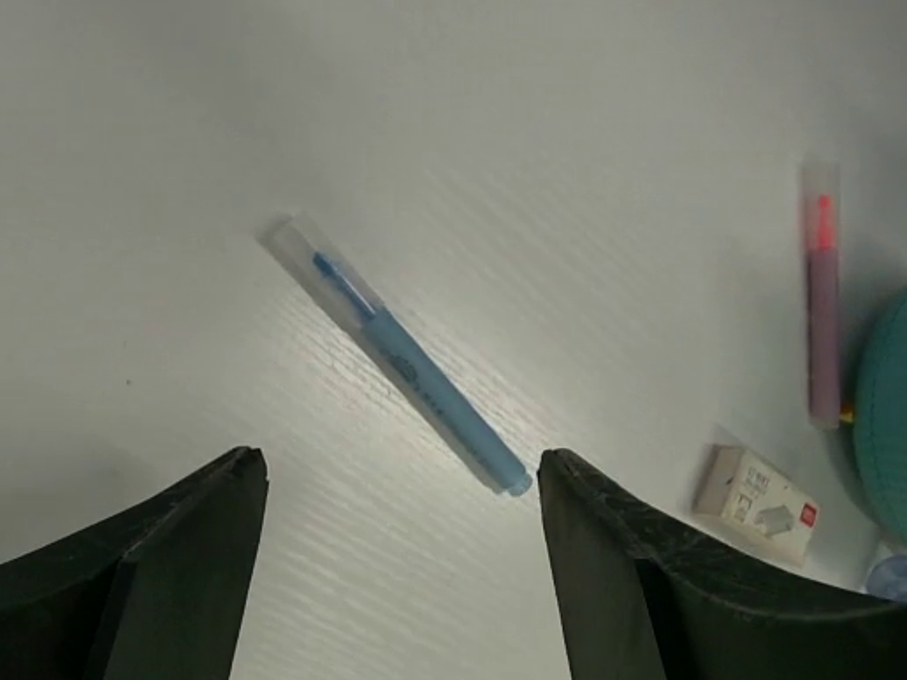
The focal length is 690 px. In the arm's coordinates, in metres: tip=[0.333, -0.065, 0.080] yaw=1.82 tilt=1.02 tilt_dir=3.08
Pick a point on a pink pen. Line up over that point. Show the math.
Pink pen: pixel (821, 174)
Going straight down, the gripper lands at: (305, 450)
Offset right in the picture ≈ 0.249 m
Offset up in the picture ≈ 0.127 m
Picture right, in the arm's axes = (cos(yaw), sin(yaw)) = (cos(1.82), sin(1.82)) = (-0.247, 0.969)
Picture up, in the arm's axes = (-sin(yaw), cos(yaw)) = (-0.969, -0.247)
Move = offset right × picture right + offset up × picture up = 0.249 × (-0.247, 0.969) + 0.127 × (-0.969, -0.247) = (-0.185, 0.210) m
New position = tip + move = (0.333, -0.065) + (-0.185, 0.210) = (0.148, 0.145) m
Length of the move = √((-0.185)² + 0.210²) = 0.280 m
Lined up before the move (within 0.02 m)? 0.280 ≥ 0.02, so no
